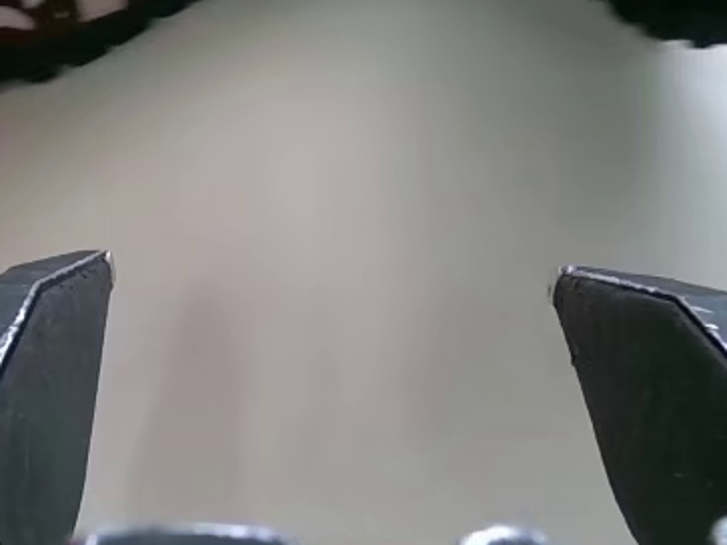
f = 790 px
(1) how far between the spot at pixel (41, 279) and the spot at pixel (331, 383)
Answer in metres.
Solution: 0.067 metres
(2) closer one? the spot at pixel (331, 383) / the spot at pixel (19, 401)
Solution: the spot at pixel (19, 401)
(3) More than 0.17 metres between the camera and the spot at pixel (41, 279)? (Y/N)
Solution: N
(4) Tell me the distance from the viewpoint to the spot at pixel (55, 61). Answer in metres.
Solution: 0.163 metres
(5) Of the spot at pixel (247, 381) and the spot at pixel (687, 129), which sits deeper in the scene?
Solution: the spot at pixel (687, 129)
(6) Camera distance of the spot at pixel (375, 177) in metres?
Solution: 0.156 metres
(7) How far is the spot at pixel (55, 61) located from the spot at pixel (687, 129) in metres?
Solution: 0.132 metres
